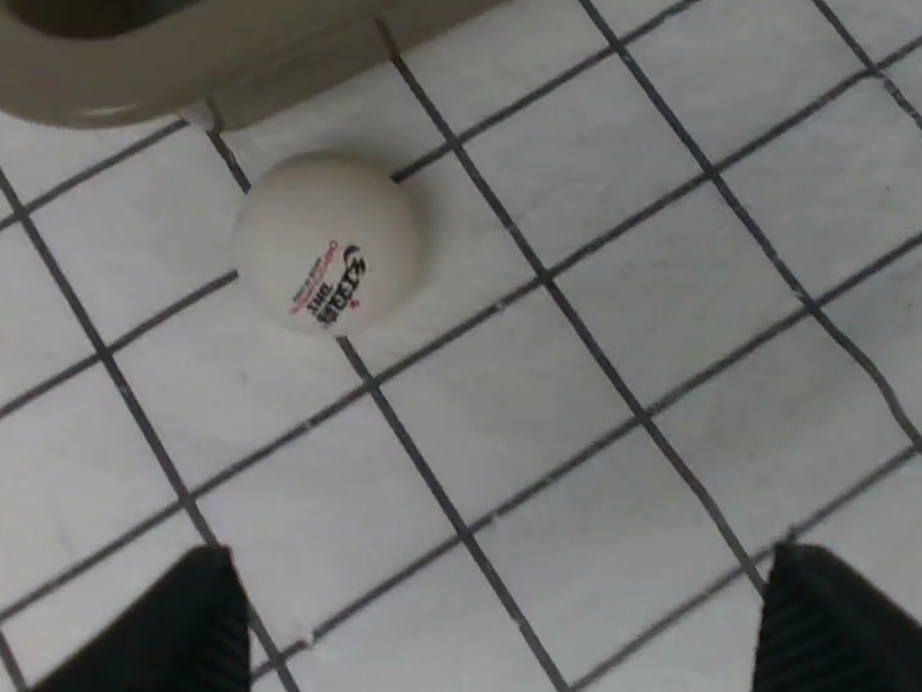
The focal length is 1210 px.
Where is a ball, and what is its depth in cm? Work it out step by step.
Pixel: (327, 234)
Edge pixels: (274, 169), (377, 319)
Apparent size = √((377 − 274)² + (319 − 169)²) = 182 px
Actual size ≈ 3.9 cm
Depth = focal length × actual size / apparent size = 1210 × 3.9 / 182 = 25.9 cm
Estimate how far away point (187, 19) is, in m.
0.202
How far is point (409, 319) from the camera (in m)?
0.280
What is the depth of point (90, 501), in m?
0.268
